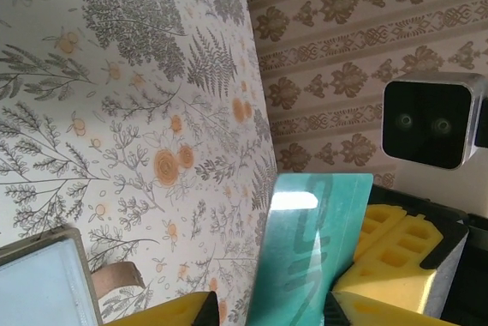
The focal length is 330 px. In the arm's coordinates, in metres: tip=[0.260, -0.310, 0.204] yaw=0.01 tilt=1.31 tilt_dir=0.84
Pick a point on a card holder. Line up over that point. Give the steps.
Card holder: pixel (36, 296)
Spot straight below the gripper: (272, 306)
Offset right in the image ≈ 0.054 m, ignoring height (the point only appears left of the landing spot because of the viewpoint)
Offset up in the image ≈ 0.006 m
Image right, in the arm's axes = (cos(yaw), sin(yaw)) = (cos(0.01), sin(0.01)) = (1.000, 0.010)
Image up, in the arm's axes = (-sin(yaw), cos(yaw)) = (-0.010, 1.000)
Move = offset right × image right + offset up × image up = 0.054 × (1.000, 0.010) + 0.006 × (-0.010, 1.000) = (0.054, 0.007) m
Goal = tip + move = (0.260, -0.310) + (0.054, 0.007) = (0.314, -0.303) m
Length of the move = √(0.054² + 0.007²) = 0.054 m
Lined up before moving (within 0.02 m)? 0.054 ≥ 0.02, so no
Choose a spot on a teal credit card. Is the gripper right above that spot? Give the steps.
Teal credit card: pixel (306, 269)
Spot straight below the gripper: (272, 306)
Offset right in the image ≈ 0.006 m
Offset up in the image ≈ 0.010 m
Image right, in the arm's axes = (cos(yaw), sin(yaw)) = (cos(0.01), sin(0.01)) = (1.000, 0.010)
Image up, in the arm's axes = (-sin(yaw), cos(yaw)) = (-0.010, 1.000)
Move = offset right × image right + offset up × image up = 0.006 × (1.000, 0.010) + 0.010 × (-0.010, 1.000) = (0.006, 0.010) m
Goal = tip + move = (0.260, -0.310) + (0.006, 0.010) = (0.266, -0.300) m
Length of the move = √(0.006² + 0.010²) = 0.012 m
Lined up (within 0.02 m)? 0.012 < 0.02, so yes
